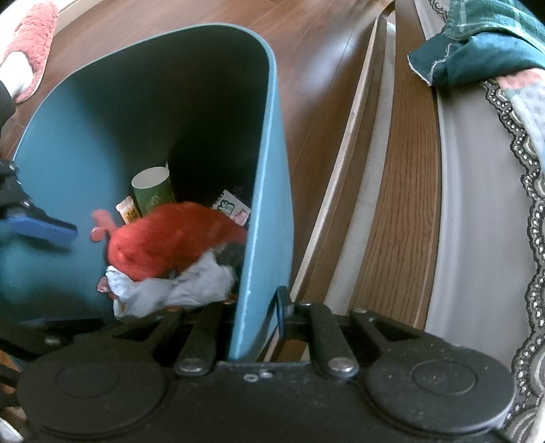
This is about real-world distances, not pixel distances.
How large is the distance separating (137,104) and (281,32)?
610mm

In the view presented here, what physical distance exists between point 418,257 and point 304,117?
1.350 ft

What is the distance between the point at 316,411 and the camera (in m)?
0.04

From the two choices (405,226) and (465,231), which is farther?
(405,226)

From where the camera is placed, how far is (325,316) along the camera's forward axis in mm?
82

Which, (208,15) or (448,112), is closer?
(448,112)

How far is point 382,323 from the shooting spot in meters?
0.08

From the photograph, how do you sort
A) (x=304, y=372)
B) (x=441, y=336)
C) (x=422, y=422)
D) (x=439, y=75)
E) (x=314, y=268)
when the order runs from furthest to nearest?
(x=314, y=268)
(x=439, y=75)
(x=441, y=336)
(x=304, y=372)
(x=422, y=422)

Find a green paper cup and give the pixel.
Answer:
[153,190]

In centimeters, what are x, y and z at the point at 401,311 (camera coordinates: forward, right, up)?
(20.3, 11.8, -7.3)

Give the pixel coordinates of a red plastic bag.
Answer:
[170, 234]

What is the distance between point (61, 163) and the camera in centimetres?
15.3

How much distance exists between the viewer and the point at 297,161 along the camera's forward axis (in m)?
0.48

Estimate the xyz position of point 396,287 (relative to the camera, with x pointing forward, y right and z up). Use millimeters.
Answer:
(224, 122, -55)

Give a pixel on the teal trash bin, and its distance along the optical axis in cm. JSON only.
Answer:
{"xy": [102, 119], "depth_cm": 16.9}

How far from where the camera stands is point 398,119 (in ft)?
1.15

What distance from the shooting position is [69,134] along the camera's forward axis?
0.494 feet

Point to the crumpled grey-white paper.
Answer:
[191,286]

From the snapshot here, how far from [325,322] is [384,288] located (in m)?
0.19

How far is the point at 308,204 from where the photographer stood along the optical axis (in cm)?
47.5

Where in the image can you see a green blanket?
(477, 44)

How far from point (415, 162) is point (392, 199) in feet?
0.19

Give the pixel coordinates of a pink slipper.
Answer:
(30, 44)
